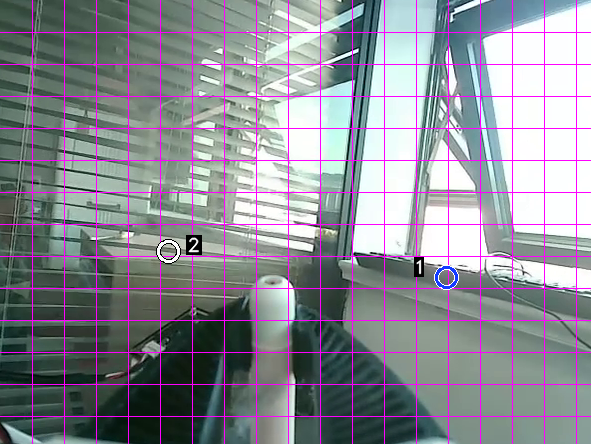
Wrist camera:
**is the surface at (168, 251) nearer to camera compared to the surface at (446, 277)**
no

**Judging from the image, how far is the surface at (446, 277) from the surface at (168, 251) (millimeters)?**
398 mm

